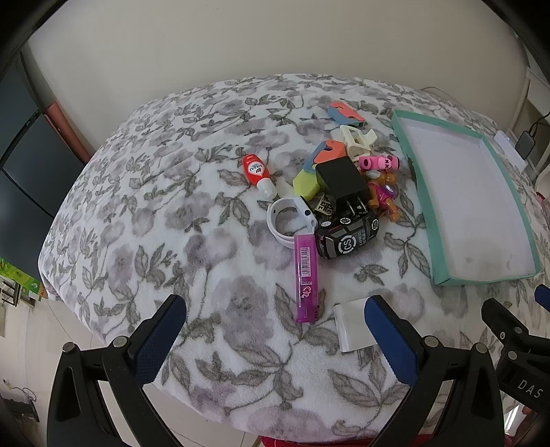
Given the yellow-green block at pixel [304, 182] and the black toy car at pixel [347, 237], return the one farther from the camera.

The yellow-green block.

Is the camera more than 360 mm away from the pink cylinder at pixel [378, 162]? True or false?

False.

How much distance separates the camera from the white charger at pixel [351, 326]?

152 mm.

